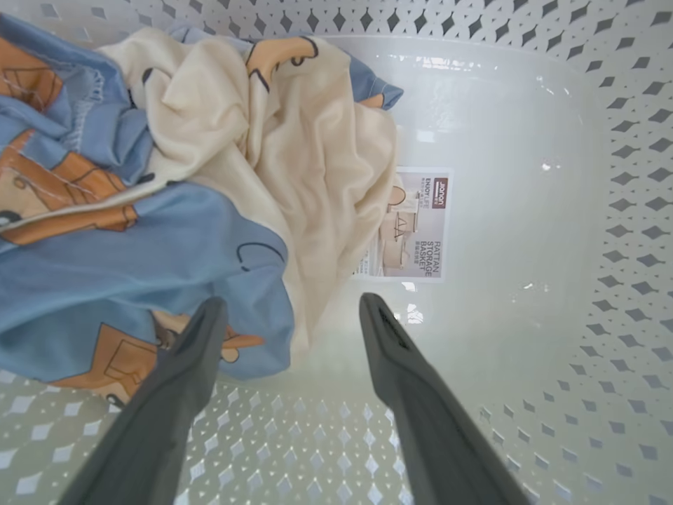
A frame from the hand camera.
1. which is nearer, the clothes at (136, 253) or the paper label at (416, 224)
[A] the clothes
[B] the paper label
A
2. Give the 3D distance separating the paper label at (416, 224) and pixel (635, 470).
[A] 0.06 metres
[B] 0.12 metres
B
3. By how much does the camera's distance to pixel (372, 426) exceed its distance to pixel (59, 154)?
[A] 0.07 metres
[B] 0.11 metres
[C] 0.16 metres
A
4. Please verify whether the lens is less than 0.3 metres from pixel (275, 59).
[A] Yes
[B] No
A
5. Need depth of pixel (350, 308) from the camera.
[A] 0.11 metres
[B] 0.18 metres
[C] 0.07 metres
B
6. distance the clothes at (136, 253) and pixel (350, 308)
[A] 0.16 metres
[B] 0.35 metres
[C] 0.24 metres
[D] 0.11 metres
D
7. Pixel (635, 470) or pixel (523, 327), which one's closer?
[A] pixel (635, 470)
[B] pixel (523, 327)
A
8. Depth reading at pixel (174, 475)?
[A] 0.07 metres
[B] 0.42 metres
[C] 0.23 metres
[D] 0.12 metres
A
